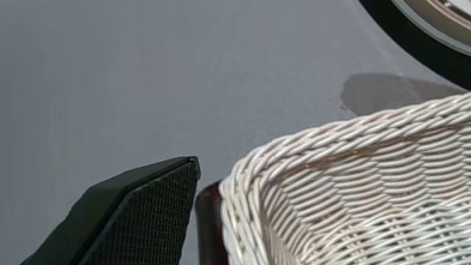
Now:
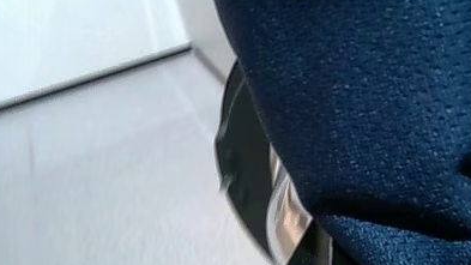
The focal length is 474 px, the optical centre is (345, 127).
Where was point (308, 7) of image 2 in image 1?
moved
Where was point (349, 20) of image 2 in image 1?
moved
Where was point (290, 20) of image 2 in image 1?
moved
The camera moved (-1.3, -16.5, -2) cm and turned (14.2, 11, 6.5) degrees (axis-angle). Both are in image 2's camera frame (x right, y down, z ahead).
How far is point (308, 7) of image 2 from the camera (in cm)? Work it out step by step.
In image 1: it moved, so can't triangulate
Depth by eye: about 7.3 cm
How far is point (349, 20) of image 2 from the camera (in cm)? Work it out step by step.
In image 1: it moved, so can't triangulate
Depth by eye: about 7.2 cm
